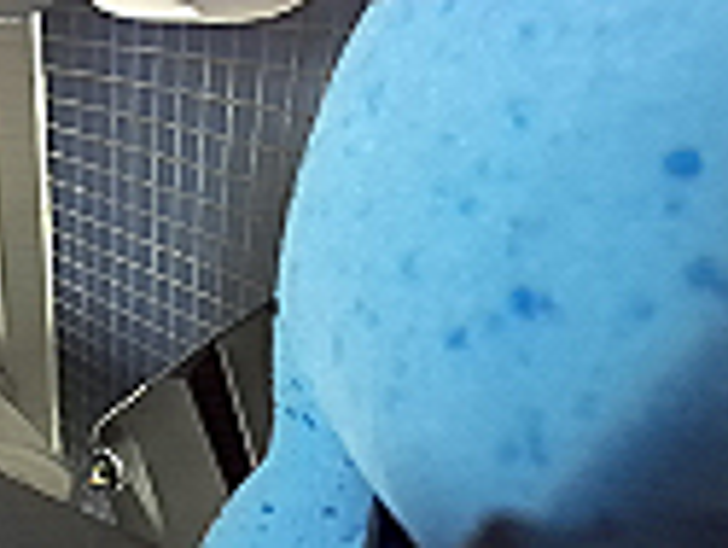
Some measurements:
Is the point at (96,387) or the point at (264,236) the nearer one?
point at (264,236)
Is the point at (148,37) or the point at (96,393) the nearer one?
point at (148,37)
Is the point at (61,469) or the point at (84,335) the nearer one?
point at (61,469)
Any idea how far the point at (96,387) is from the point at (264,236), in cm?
61.5
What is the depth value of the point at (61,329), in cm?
108.7
